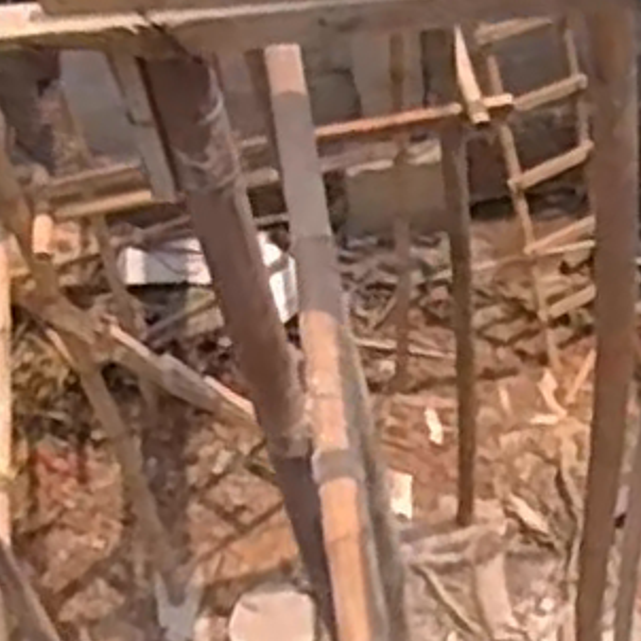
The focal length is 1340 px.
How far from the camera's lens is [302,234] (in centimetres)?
200.3

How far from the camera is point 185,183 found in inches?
56.34

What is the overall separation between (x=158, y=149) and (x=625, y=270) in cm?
123.8

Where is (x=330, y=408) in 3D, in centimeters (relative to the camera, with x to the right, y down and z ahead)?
(1.3, 11.7, 181.5)

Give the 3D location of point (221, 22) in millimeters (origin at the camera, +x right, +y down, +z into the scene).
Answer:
(-91, -273, 1212)

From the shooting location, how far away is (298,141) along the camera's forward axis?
2130 millimetres

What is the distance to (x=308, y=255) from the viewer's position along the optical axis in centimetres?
198.2

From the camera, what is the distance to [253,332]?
1596 millimetres

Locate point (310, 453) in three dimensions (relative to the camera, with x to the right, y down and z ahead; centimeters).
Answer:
(-1.2, 17.7, 181.7)

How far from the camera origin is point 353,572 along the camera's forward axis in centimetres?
166.5

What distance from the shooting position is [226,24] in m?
1.214

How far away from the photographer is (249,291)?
5.059 feet

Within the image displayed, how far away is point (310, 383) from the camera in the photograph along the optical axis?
1819 millimetres
